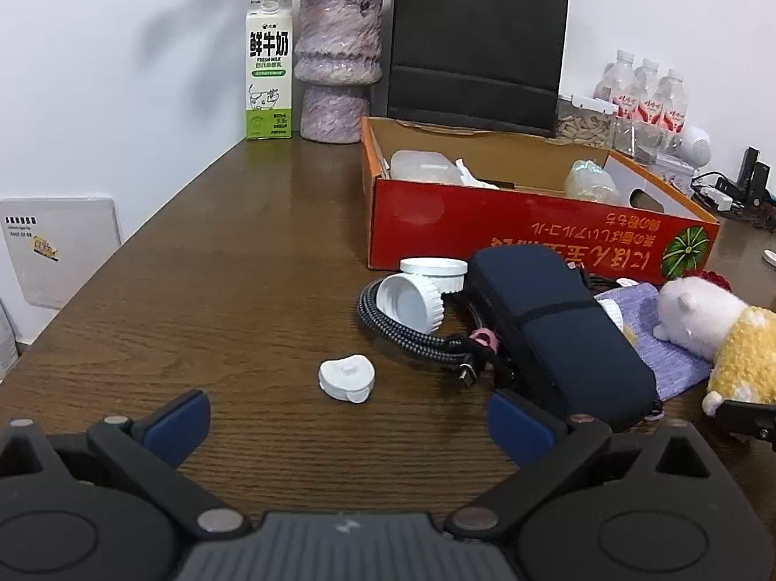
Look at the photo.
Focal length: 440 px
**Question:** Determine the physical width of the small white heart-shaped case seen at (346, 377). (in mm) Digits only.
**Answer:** 29

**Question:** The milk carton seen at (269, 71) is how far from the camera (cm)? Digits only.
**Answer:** 60.5

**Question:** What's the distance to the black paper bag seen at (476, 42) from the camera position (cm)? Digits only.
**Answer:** 54.4

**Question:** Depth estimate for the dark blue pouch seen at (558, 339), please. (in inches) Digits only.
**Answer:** 8.2

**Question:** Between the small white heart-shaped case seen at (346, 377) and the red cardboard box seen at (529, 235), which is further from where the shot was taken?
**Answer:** red cardboard box

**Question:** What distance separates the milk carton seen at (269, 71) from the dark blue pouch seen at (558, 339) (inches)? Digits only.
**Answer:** 23.0

